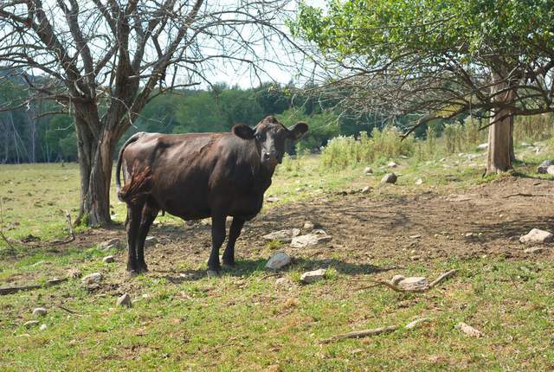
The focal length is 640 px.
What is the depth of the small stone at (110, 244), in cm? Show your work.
Edges: (97, 246), (120, 242)
True size ~ 40.0 cm
Size in the image = sqrt((120 - 97)**2 + (246 - 242)**2) = 23 px
Distance = focal length * true size / size in the image = 640 * 40.0 / 23 = 1113.0 cm
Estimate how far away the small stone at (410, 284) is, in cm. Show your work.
Edges: (396, 284), (428, 284)
True size ~ 33.5 cm
Size in the image = 428 - 396 = 32 px
Distance = focal length * true size / size in the image = 640 * 33.5 / 32 = 670.0 cm
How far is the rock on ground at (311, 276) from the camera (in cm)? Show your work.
Edges: (299, 279), (326, 273)
True size ~ 31.4 cm
Size in the image = sqrt((326 - 299)**2 + (279 - 273)**2) = 28 px
Distance = focal length * true size / size in the image = 640 * 31.4 / 28 = 717.7 cm
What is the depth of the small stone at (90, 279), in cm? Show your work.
Edges: (81, 280), (102, 276)
True size ~ 29.5 cm
Size in the image = sqrt((102 - 81)**2 + (280 - 276)**2) = 21 px
Distance = focal length * true size / size in the image = 640 * 29.5 / 21 = 899.0 cm
